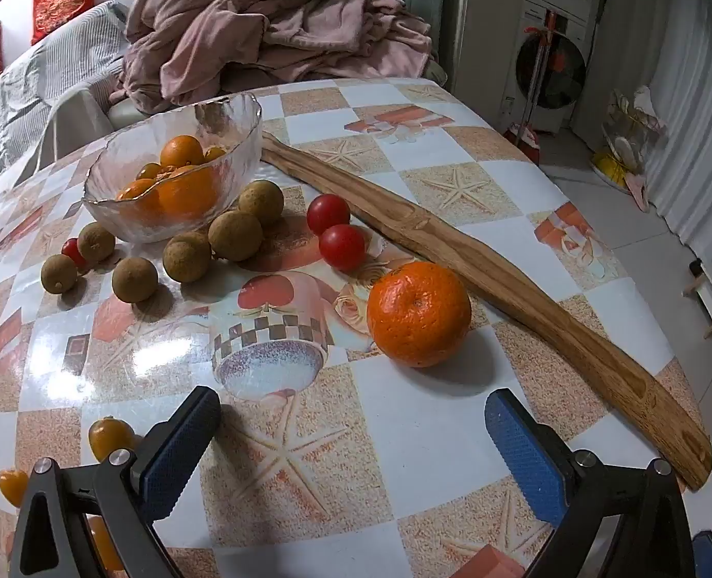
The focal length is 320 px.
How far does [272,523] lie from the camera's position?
0.274ft

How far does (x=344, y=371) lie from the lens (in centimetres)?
12.1

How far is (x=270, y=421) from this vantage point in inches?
4.21

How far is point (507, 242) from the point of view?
16.5cm

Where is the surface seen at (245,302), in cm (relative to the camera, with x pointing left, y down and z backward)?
(5.1, 0.6, -14.0)

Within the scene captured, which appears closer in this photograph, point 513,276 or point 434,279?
point 434,279

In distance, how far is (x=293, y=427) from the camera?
0.106 metres

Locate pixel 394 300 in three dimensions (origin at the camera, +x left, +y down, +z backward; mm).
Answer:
(-13, 4, -107)

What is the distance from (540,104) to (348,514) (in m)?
2.028

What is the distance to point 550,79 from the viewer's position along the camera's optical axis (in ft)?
4.140

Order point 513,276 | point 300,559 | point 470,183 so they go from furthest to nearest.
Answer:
point 470,183, point 513,276, point 300,559

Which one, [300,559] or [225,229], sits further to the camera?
[225,229]

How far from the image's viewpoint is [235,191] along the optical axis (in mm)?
160

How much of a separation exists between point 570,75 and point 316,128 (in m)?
1.998

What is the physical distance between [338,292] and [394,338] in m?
0.046

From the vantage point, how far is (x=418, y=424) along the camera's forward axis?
107 millimetres

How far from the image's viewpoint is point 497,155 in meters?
0.226

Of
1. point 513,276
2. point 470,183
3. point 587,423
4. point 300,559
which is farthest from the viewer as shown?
point 470,183

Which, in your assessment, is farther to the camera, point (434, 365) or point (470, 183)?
point (470, 183)

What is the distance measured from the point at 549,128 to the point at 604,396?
2.114 metres

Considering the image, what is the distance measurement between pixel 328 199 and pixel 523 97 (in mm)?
1802

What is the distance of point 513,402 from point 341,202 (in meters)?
0.118

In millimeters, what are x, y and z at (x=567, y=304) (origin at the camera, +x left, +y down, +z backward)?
(-111, 7, -139)
